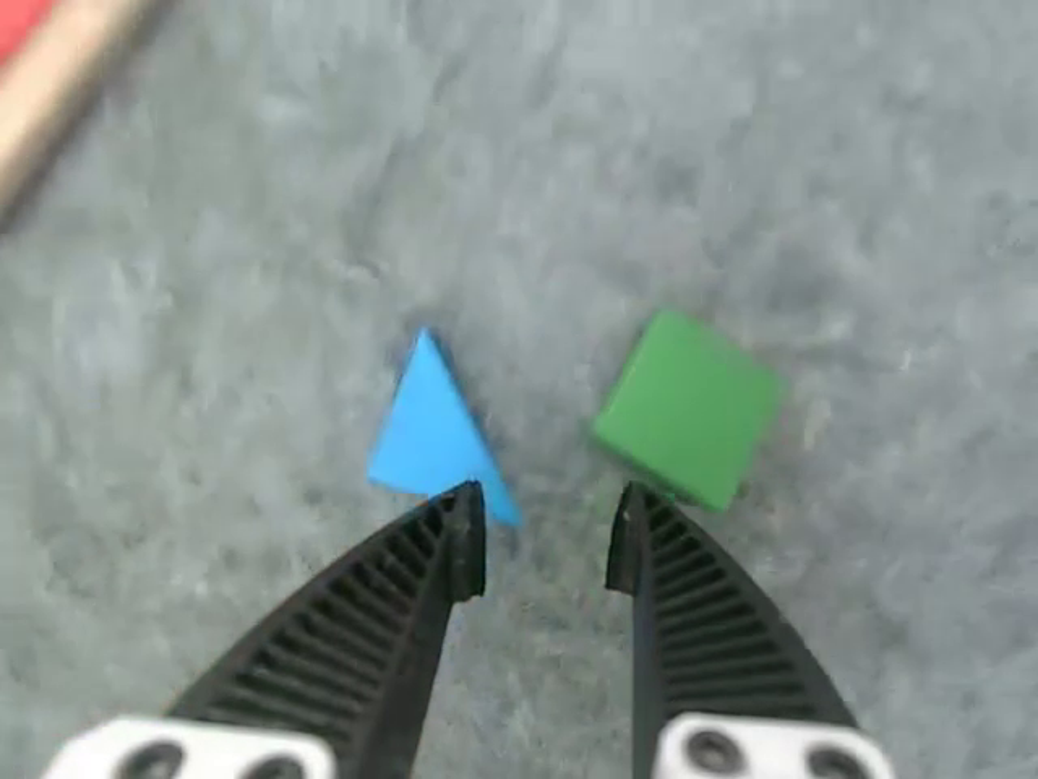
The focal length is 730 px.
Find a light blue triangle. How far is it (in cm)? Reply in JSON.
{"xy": [425, 438], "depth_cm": 15.6}
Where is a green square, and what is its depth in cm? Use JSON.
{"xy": [688, 409], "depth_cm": 16.7}
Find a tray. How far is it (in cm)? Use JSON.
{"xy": [57, 73], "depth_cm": 15.3}
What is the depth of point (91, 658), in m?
0.144
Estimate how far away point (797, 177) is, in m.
0.193
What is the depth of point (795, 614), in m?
0.177
